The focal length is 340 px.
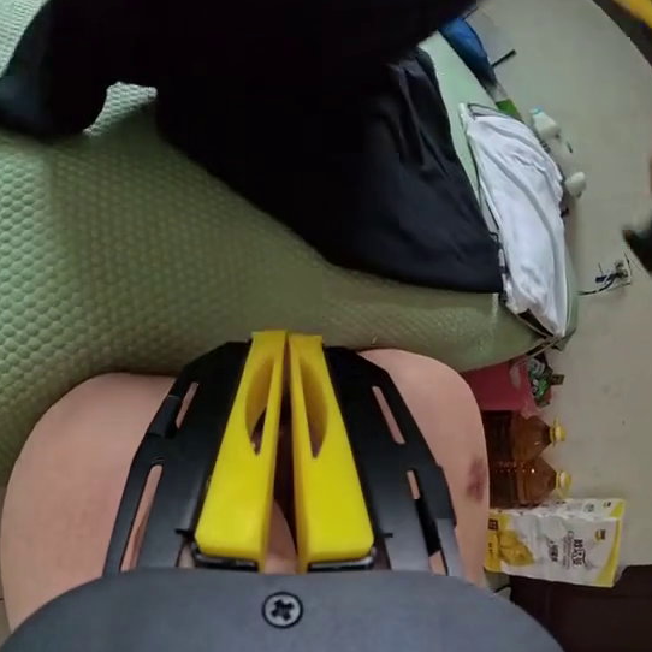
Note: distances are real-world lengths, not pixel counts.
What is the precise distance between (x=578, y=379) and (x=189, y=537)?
1.264m

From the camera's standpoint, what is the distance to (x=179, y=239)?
0.565 ft

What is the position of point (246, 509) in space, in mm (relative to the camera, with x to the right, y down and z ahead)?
(-17, 39, 64)

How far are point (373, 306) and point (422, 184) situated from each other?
157 millimetres

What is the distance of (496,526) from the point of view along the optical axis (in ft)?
3.368

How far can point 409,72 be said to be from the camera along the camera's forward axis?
31.5 centimetres

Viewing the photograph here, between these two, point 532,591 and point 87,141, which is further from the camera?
point 532,591

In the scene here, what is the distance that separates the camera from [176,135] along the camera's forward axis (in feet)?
0.578

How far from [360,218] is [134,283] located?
0.162 meters

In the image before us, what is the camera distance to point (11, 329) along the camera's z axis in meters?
0.116

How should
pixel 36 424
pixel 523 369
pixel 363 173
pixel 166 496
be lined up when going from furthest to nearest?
pixel 523 369, pixel 363 173, pixel 36 424, pixel 166 496

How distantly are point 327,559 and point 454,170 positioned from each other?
0.438 meters

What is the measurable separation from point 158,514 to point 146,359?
0.120 metres

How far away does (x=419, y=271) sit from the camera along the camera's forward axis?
0.279 metres

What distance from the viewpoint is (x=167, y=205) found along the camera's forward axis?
6.74 inches

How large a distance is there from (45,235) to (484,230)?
424mm

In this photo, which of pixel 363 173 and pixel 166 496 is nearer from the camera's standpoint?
pixel 166 496

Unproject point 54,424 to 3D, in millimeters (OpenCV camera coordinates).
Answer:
(-121, 42, 115)

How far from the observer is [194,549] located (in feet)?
0.186

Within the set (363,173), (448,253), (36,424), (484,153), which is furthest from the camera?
(484,153)

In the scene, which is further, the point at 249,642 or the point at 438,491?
the point at 438,491

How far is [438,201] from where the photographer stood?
33.4cm

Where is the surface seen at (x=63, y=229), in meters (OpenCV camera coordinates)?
(-0.132, -0.053, 0.136)
